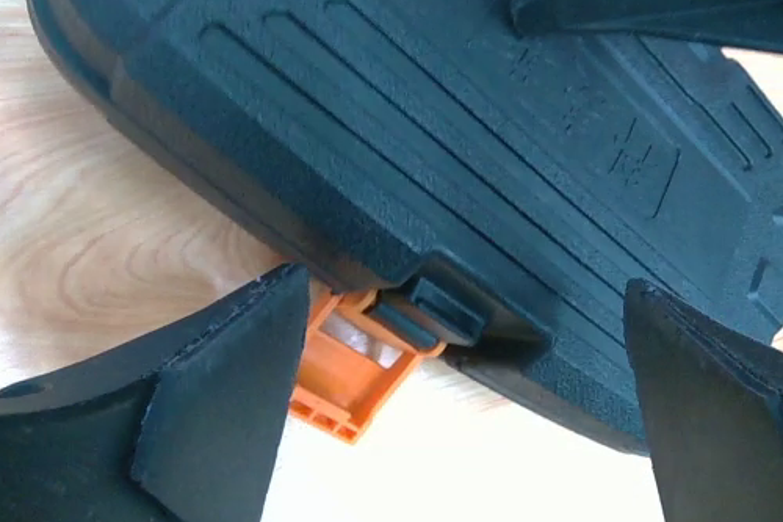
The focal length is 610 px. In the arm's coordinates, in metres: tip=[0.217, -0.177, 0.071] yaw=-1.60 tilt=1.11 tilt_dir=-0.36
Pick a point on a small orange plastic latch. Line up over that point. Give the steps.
Small orange plastic latch: at (354, 362)
Going straight down, the gripper lands at: (463, 286)
Error right in the picture ≈ -0.010 m
Error up in the picture ≈ -0.021 m
Picture right, in the arm's axes = (cos(yaw), sin(yaw)) = (cos(-1.60), sin(-1.60)) = (-0.029, -1.000)
Picture up, in the arm's axes = (-sin(yaw), cos(yaw)) = (1.000, -0.029)
Move = error right · picture right + error up · picture up = -0.010 · (-0.029, -1.000) + (-0.021) · (1.000, -0.029) = (-0.021, 0.011) m
New position = tip + move = (0.217, -0.177) + (-0.021, 0.011) = (0.196, -0.166) m
Distance to move = √((-0.021)² + 0.011²) = 0.024 m
Lined up to begin with (within 0.02 m)? 0.024 ≥ 0.02, so no
